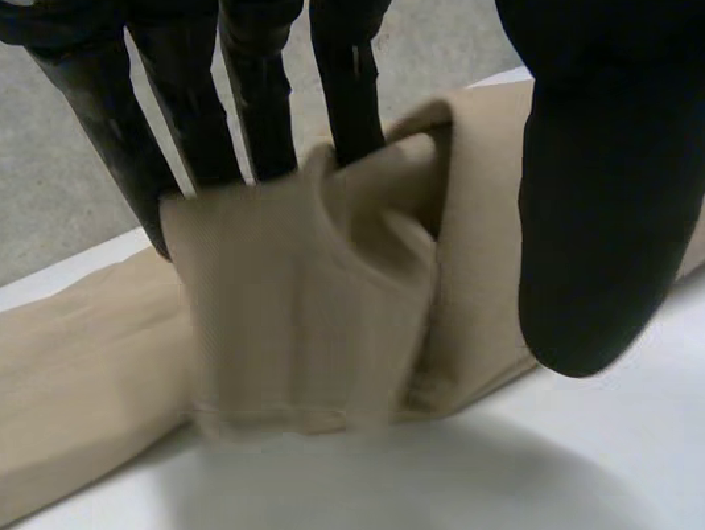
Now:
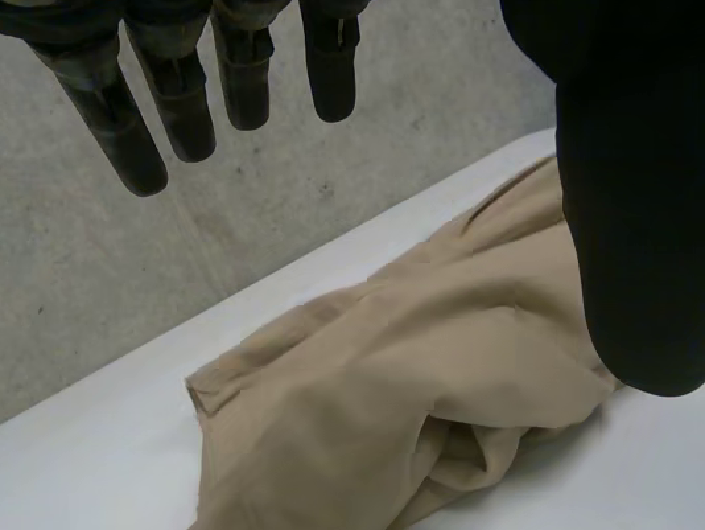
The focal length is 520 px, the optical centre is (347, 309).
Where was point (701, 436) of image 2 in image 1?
[656, 412]
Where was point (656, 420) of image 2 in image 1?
[604, 389]
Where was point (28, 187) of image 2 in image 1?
out of view
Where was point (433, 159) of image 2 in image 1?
[396, 86]
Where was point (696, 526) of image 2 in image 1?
[636, 527]
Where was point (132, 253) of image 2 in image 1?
[24, 160]
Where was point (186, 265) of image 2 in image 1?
[93, 181]
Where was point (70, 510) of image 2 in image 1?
out of view
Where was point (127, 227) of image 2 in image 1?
[17, 129]
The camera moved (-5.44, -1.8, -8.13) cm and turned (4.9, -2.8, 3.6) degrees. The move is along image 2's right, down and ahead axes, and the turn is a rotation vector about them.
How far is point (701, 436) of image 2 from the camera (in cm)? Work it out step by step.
Same point in image 1: (656, 412)
Lens distortion: small
Corrected for the turn = (656, 412) rotated by (-4.9, 2.8, -3.6) degrees = (706, 442)
Parallax in y = 442 - 436 = 6 px, too small to triangulate
Estimated depth ~ 33.1 cm
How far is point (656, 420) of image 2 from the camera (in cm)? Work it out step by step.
Same point in image 1: (604, 389)
Lens distortion: small
Corrected for the turn = (604, 389) rotated by (-4.9, 2.8, -3.6) degrees = (647, 420)
Parallax in x = 647 - 656 = -9 px, too small to triangulate
Estimated depth ~ 35.0 cm
